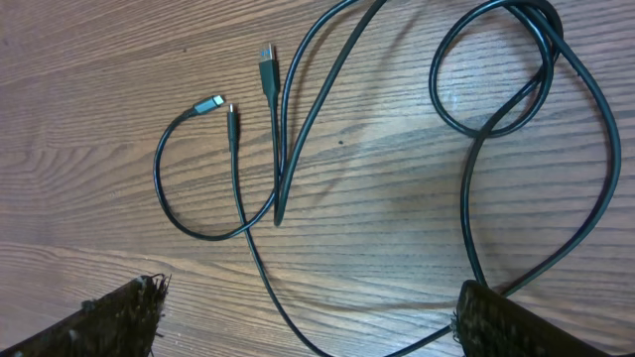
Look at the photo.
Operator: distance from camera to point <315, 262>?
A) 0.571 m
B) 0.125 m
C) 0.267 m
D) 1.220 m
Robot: C
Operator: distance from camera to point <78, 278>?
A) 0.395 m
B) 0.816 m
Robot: A
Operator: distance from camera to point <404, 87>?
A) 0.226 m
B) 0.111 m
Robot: A
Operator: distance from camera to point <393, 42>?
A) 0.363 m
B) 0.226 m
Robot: B
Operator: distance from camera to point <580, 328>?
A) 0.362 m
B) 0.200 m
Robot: B
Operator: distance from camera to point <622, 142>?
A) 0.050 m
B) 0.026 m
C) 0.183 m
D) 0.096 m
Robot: C
